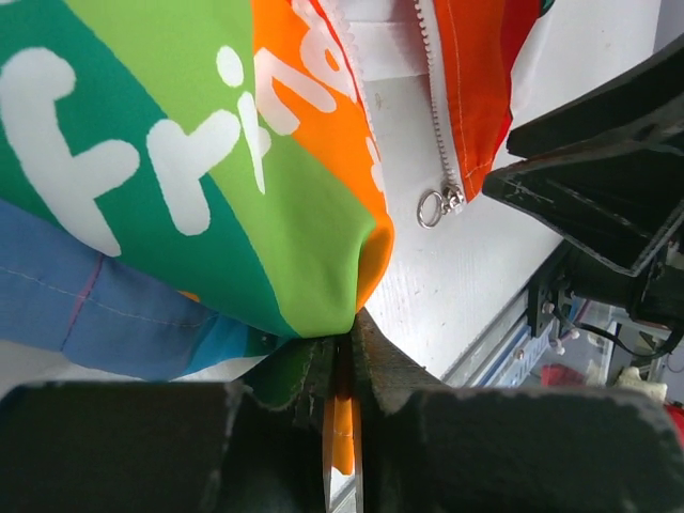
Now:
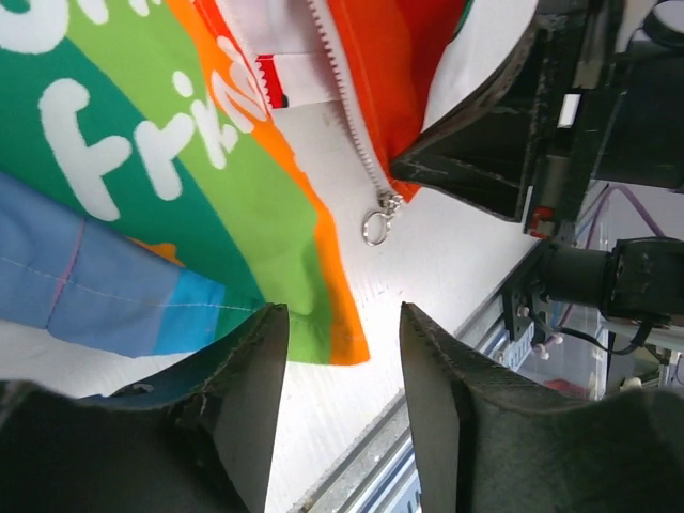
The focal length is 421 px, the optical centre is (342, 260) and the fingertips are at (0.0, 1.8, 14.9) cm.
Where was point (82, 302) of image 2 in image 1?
[103, 323]
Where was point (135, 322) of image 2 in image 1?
[161, 343]
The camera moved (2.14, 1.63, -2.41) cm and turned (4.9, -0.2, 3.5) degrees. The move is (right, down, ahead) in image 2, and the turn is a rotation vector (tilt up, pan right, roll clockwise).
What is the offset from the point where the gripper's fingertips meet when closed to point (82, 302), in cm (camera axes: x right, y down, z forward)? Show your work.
In image 1: (103, 323)
Lens distortion: small
Corrected for the turn = (103, 323) rotated by (-4.9, 0.2, -3.5) degrees = (106, 375)
Disparity in y = 375 − 302 = 73 px
Pixels from centre = 375 − 260 = 115 px
Depth = (focal length × move down − pixels from centre × move ahead) / disparity = (421 × 1.63 − 115 × (-2.41)) / 73 = (686.23 − (-277.15)) / 73 = 963.38 / 73 = 13.2 cm
Right of the camera = (x − centre x) × depth / focal length = (82 − 342) × 13.2 / 421 = -8.2 cm
Down from the camera = (y − centre y) × depth / focal length = (302 − 260) × 13.2 / 421 = 1.3 cm
From the fingertips = (right, down, depth) − fingertips = (-8.2, 1.3, 13.2) − (0.0, 1.8, 14.9) = (-8.2, -0.5, -1.7) cm
Between the fingers? no
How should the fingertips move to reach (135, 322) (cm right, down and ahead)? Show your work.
In image 1: (161, 343)
Lens distortion: small
Corrected for the turn = (161, 343) rotated by (-4.9, 0.2, -3.5) degrees = (165, 392)
Disparity in y = 392 − 322 = 70 px
Pixels from centre = 392 − 260 = 132 px
Depth = (focal length × move down − pixels from centre × move ahead) / disparity = (421 × 1.63 − 132 × (-2.41)) / 70 = (686.23 − (-318.12)) / 70 = 1004.35 / 70 = 14.3 cm
Right of the camera = (x − centre x) × depth / focal length = (135 − 342) × 14.3 / 421 = -7.0 cm
Down from the camera = (y − centre y) × depth / focal length = (322 − 260) × 14.3 / 421 = 2.1 cm
From the fingertips = (right, down, depth) − fingertips = (-7.0, 2.1, 14.3) − (0.0, 1.8, 14.9) = (-7.0, 0.3, -0.6) cm
Between the fingers? no
